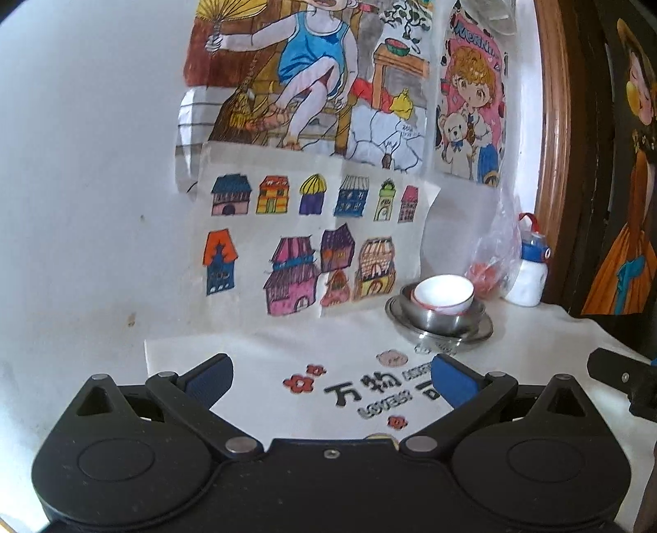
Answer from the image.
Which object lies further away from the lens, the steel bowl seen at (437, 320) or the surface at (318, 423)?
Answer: Farther: the steel bowl seen at (437, 320)
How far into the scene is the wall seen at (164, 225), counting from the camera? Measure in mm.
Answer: Depth: 298 mm.
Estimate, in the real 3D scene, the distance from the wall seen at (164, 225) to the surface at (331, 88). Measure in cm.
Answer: 26.4 cm or so.
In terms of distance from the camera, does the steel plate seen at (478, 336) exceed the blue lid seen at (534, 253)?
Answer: No.
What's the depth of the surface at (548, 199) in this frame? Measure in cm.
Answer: 56.3 cm, roughly.
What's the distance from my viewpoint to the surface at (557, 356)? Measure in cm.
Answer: Maybe 37.2 cm.
